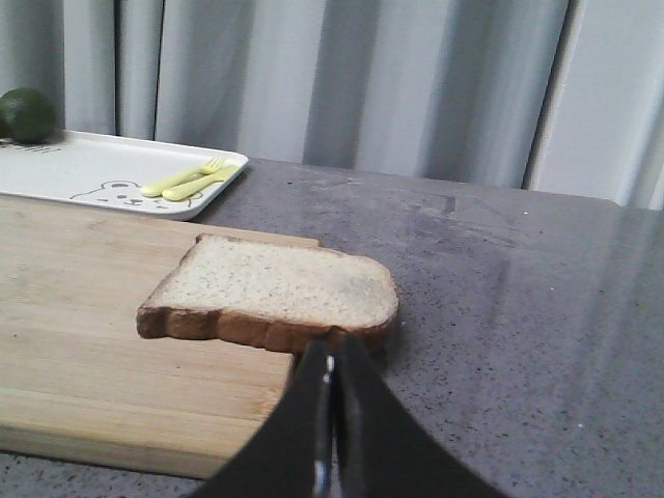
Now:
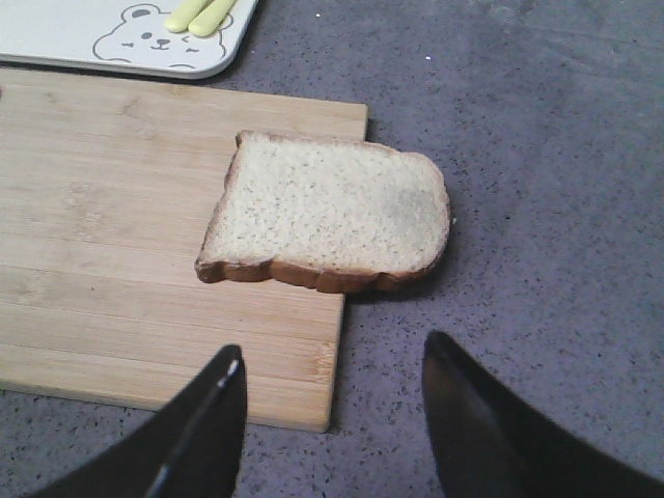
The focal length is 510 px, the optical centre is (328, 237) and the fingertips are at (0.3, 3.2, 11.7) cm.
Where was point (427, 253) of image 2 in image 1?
[378, 317]
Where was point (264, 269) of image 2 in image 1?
[211, 322]
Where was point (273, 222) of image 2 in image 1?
[225, 287]
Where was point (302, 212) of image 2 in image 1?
[255, 282]
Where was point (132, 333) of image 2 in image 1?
[49, 371]
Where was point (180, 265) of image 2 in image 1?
[118, 324]
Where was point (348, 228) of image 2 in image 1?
[300, 296]
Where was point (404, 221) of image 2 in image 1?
[354, 295]
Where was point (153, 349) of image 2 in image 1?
[69, 385]
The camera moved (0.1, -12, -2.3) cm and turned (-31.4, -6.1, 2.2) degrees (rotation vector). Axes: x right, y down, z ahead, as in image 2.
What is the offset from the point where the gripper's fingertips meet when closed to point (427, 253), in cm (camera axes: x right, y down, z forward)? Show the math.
In image 1: (378, 317)
Lens distortion: small
Without the rotation = (378, 317) rotated by (31.4, 6.1, -2.2) degrees = (438, 21)
Shift in y = 21 - 253 = -232 px
Pixels from centre = 21 - 237 = -216 px
Depth = (focal length * move down - pixels from centre * move ahead) / shift = (510 * (-12) - (-216) * (-2.3)) / (-232) = (-6120 - 496.8) / (-232) = -6616.8 / (-232) = 28.5 cm
Right of the camera = (x - centre x) * depth / focal length = (427 - 328) * 28.5 / 510 = 5.5 cm
Down from the camera = (y - centre y) * depth / focal length = (253 - 237) * 28.5 / 510 = 0.9 cm
From the fingertips = (right, down, depth) - fingertips = (5.5, 0.9, 28.5) - (0.3, 3.2, 11.7) = (5.2, -2.3, 16.8) cm
Between the fingers? no
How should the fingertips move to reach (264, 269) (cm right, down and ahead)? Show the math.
In image 1: (211, 322)
Lens distortion: small
Without the rotation = (211, 322) rotated by (31.4, 6.1, -2.2) degrees = (261, 36)
Shift in y = 36 - 269 = -233 px
Pixels from centre = 36 - 237 = -201 px
Depth = (focal length * move down - pixels from centre * move ahead) / shift = (510 * (-12) - (-201) * (-2.3)) / (-233) = (-6120 - 462.3) / (-233) = -6582.3 / (-233) = 28.3 cm
Right of the camera = (x - centre x) * depth / focal length = (264 - 328) * 28.3 / 510 = -3.6 cm
Down from the camera = (y - centre y) * depth / focal length = (269 - 237) * 28.3 / 510 = 1.8 cm
From the fingertips = (right, down, depth) - fingertips = (-3.6, 1.8, 28.3) - (0.3, 3.2, 11.7) = (-3.9, -1.4, 16.6) cm
Between the fingers? no
